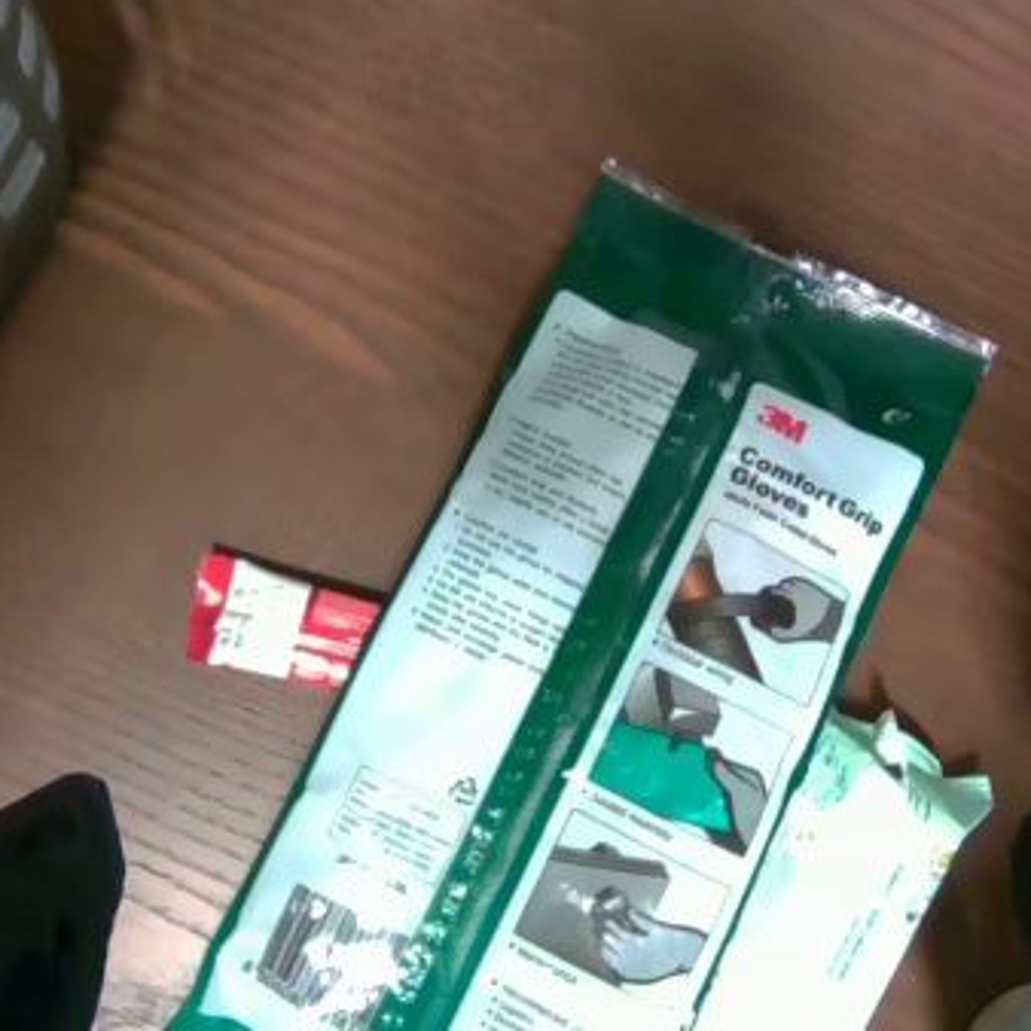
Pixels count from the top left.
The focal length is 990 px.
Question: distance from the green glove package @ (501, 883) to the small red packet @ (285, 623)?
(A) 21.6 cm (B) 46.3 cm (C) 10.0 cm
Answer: C

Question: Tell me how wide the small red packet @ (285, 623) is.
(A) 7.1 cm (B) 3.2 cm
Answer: B

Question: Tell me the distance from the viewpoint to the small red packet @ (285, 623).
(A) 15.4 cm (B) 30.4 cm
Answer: B

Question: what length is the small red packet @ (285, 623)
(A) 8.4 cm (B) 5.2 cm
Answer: B

